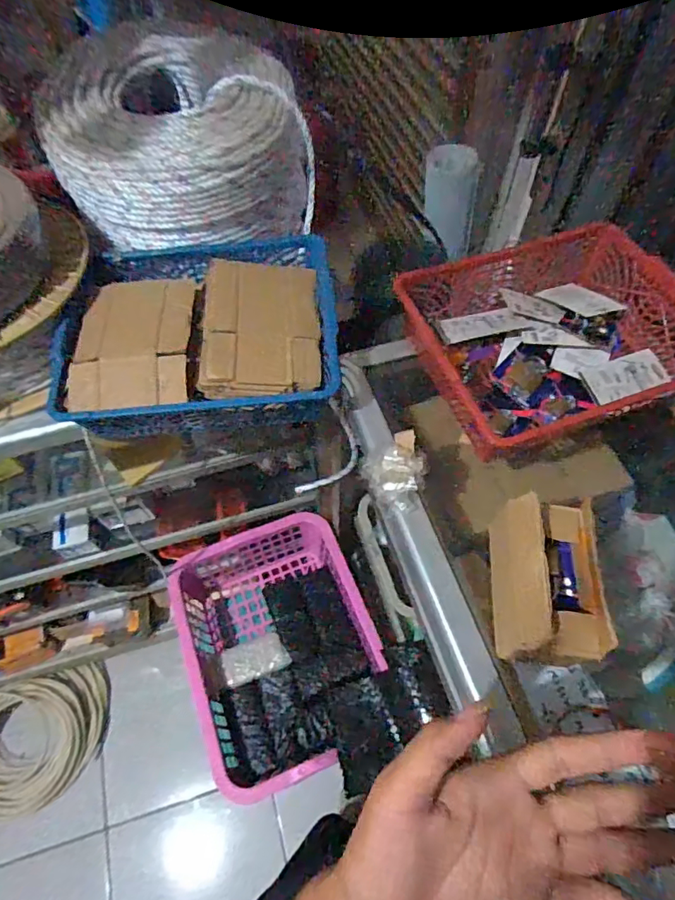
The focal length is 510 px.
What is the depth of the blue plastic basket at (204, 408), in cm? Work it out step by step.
Edge pixels: (51, 355), (338, 327)
Actual span: about 32.9 cm
Apparent span = sqrt((338 - 51)^2 + (355 - 327)^2) = 288 px
Depth = focal length * actual span / apparent span = 510 * 32.9 / 288 = 58.3 cm
